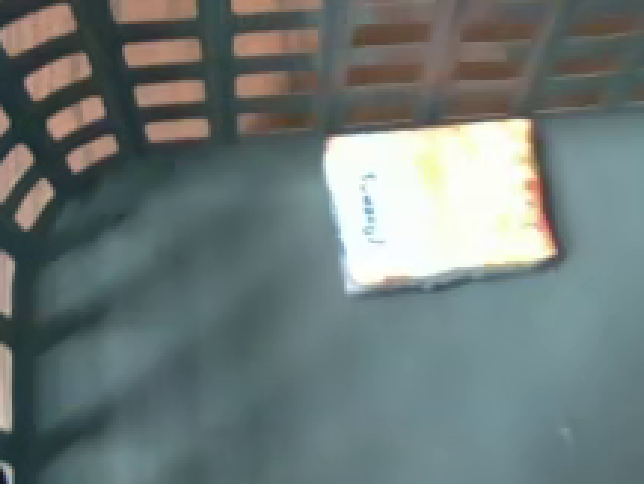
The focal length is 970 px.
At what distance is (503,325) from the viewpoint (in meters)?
0.346

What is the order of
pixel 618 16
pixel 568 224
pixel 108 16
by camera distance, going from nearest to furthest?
1. pixel 108 16
2. pixel 618 16
3. pixel 568 224

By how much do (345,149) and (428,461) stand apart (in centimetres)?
11.3

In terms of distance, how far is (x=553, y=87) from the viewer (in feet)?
1.142

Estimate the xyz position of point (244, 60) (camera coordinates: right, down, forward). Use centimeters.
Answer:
(-2.4, -5.9, 31.8)

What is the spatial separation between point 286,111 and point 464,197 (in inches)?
2.77

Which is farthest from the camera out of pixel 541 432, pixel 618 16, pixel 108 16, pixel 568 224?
pixel 568 224

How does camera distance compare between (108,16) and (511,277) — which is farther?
(511,277)

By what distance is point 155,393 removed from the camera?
333 mm

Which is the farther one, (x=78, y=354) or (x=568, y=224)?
(x=568, y=224)

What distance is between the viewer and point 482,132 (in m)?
0.350

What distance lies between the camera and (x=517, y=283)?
1.151ft

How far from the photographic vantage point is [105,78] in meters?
0.311

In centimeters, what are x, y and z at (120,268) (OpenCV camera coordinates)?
(-6.7, 0.9, 34.6)

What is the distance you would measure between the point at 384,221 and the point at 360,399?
61 millimetres

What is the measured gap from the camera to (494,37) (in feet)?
1.043

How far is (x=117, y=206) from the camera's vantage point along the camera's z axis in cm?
35.2

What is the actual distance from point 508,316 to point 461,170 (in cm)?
5.6

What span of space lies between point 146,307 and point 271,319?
42mm

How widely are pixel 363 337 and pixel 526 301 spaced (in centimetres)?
6.1

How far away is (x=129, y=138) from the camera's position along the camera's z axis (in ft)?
1.136

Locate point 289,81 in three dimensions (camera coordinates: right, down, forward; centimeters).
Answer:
(-1.0, -5.5, 33.1)

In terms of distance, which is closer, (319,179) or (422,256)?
(422,256)
